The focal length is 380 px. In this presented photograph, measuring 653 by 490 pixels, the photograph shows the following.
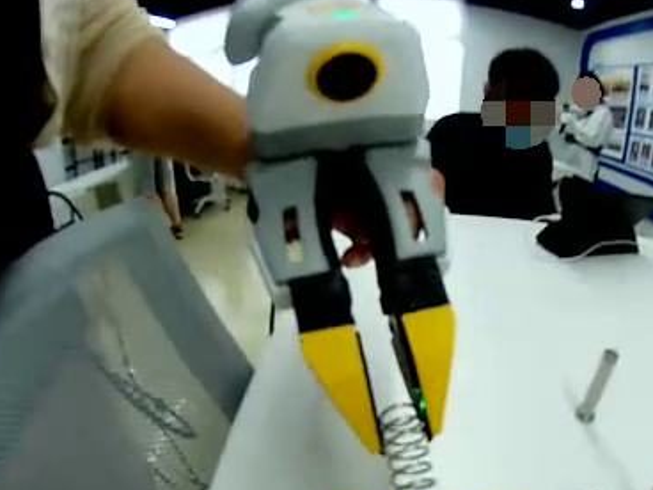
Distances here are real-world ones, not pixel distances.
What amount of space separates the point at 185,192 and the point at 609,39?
16.169 feet

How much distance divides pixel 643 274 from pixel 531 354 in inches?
13.75

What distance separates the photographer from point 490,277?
422 millimetres

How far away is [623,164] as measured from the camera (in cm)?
273.8

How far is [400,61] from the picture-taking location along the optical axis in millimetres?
126

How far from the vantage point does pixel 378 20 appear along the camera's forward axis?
11.8cm

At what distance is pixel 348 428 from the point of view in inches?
8.66

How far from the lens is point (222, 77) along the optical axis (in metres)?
4.50

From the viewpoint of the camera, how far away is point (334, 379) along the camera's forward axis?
0.12 m

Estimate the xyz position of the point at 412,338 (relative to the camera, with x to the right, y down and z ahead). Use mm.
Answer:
(30, 33, 126)

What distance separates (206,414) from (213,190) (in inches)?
166.84

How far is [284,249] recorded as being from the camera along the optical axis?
0.14 meters

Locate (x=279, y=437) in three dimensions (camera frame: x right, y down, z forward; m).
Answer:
(-0.035, 0.120, 0.216)

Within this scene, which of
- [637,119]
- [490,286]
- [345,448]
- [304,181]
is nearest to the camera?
[304,181]

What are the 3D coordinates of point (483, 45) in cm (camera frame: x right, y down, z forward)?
(168.7, -256.2, 384.9)

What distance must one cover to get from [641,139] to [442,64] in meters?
2.44

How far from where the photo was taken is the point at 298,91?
133mm

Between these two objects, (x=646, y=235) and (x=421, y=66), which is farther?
(x=646, y=235)

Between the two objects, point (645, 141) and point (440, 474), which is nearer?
point (440, 474)

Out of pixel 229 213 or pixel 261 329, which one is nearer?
pixel 261 329

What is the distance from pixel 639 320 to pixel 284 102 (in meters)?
0.43

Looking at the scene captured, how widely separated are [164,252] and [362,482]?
0.20 meters

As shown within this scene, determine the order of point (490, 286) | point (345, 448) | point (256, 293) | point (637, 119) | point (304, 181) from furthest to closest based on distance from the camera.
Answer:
point (637, 119), point (256, 293), point (490, 286), point (345, 448), point (304, 181)
